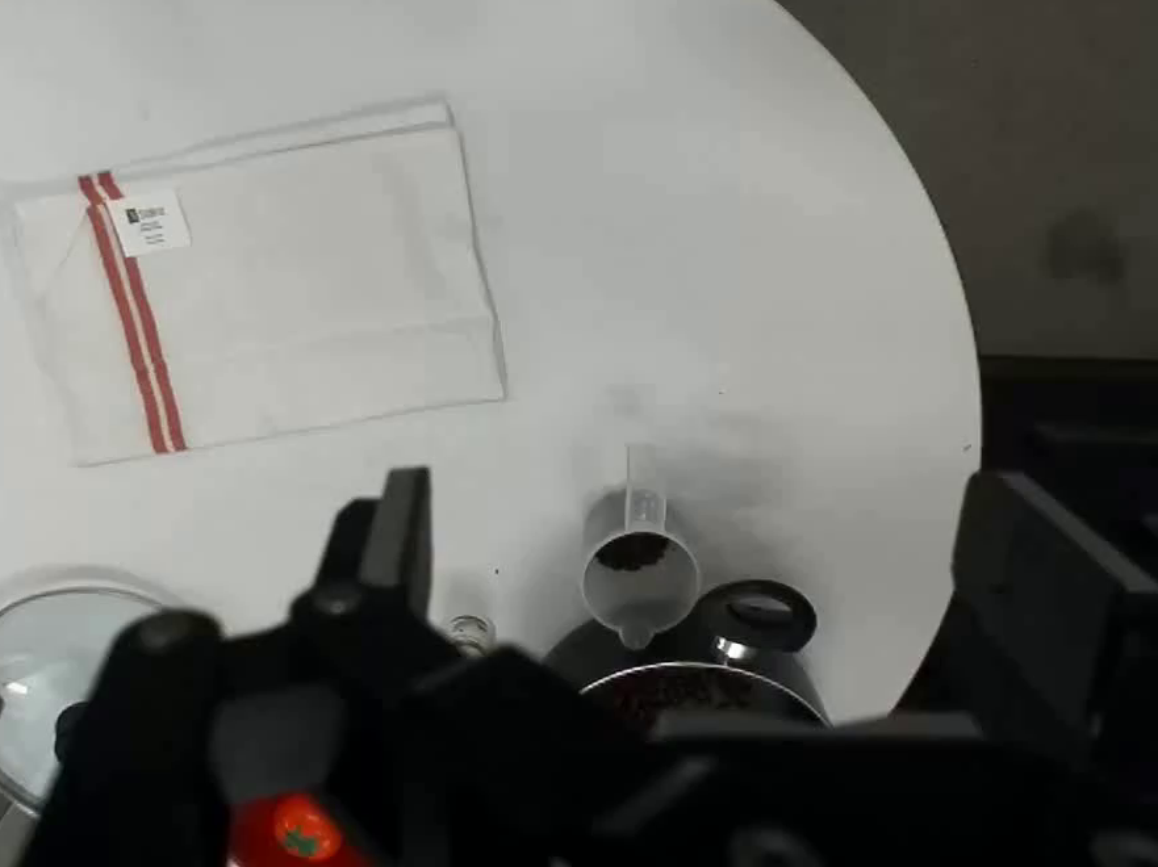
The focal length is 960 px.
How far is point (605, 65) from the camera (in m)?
0.63
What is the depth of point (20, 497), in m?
0.76
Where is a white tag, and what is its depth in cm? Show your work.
Location: (149, 218)
Endpoints: (115, 229), (182, 215)
Size in pixels = sqrt((182 - 115)^2 + (229 - 215)^2) = 68 px
Real size ≈ 4.9 cm
Depth = focal length * real size / size in pixels = 960 * 4.9 / 68 = 69.2 cm
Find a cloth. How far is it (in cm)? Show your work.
Location: (301, 323)
Endpoints: (30, 333), (473, 247)
Size in pixels = sqrt((473 - 30)^2 + (333 - 247)^2) = 451 px
Real size ≈ 33.1 cm
Depth = focal length * real size / size in pixels = 960 * 33.1 / 451 = 70.5 cm
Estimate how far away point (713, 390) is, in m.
0.71
